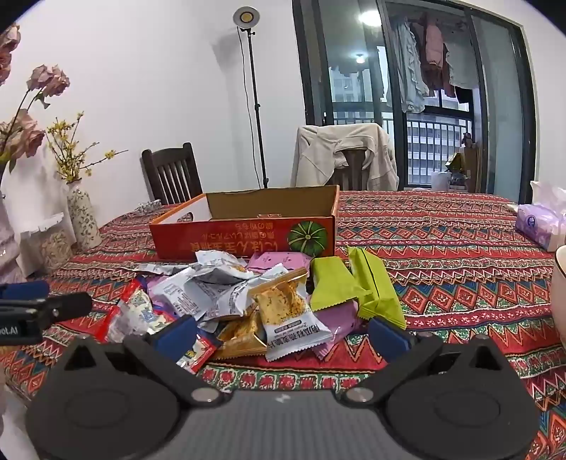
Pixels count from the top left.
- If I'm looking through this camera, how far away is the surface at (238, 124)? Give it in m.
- Roughly 1.912 metres
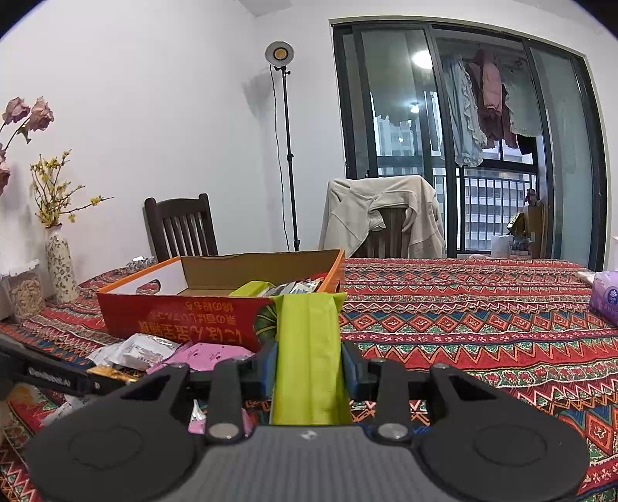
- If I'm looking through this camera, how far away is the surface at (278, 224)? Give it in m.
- Roughly 2.085 metres
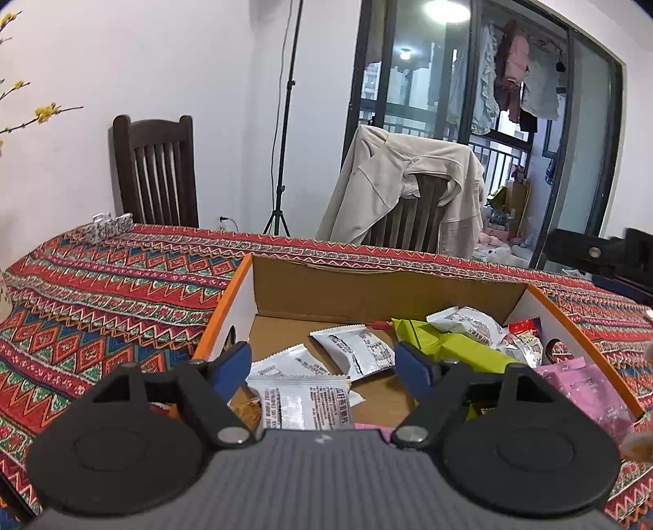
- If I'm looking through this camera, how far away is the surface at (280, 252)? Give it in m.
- Roughly 0.478 metres
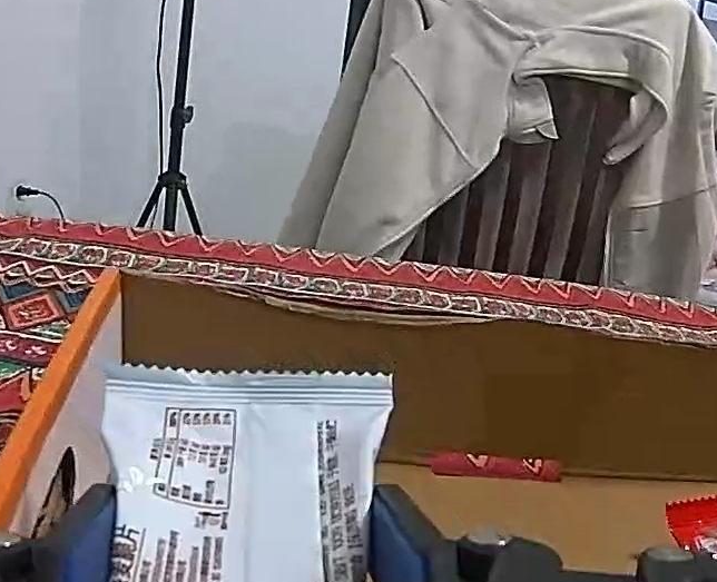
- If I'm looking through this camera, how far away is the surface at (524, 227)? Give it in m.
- Roughly 1.132 metres
